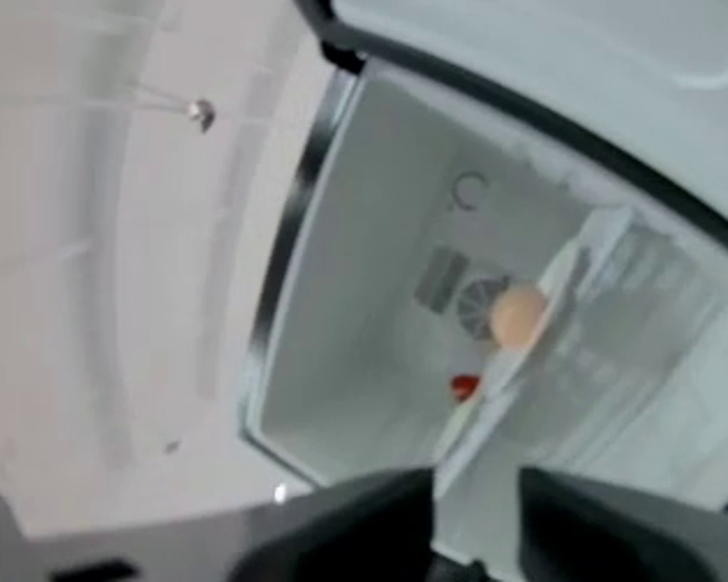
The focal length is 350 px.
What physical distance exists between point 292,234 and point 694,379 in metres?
0.429

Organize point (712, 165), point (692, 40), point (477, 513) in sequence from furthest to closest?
point (477, 513), point (712, 165), point (692, 40)

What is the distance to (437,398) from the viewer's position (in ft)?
1.591

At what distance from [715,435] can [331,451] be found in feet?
1.286

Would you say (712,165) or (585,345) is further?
(585,345)

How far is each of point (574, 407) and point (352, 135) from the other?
419mm

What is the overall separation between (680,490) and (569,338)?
0.714ft

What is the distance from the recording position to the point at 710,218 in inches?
4.17

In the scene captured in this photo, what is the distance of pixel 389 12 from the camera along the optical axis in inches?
5.08

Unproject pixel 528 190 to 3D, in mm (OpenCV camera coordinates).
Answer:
(181, -118, 358)

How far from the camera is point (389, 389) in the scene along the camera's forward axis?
483 mm

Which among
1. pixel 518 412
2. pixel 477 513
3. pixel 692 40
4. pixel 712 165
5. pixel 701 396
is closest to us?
pixel 692 40

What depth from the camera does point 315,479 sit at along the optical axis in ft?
1.127

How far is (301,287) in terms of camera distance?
296mm

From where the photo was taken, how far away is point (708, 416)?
21.5 centimetres

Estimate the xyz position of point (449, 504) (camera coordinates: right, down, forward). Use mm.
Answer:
(82, 237, 340)

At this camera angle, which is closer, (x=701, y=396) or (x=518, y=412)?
(x=701, y=396)

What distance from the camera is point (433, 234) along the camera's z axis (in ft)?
1.411

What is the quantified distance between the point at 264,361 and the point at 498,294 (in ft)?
0.882

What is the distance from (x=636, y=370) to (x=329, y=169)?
413mm

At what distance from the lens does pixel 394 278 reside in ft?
1.524

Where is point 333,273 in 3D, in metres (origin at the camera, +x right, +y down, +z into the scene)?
(-0.028, -0.016, 0.327)

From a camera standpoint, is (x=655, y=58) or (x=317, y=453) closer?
(x=655, y=58)
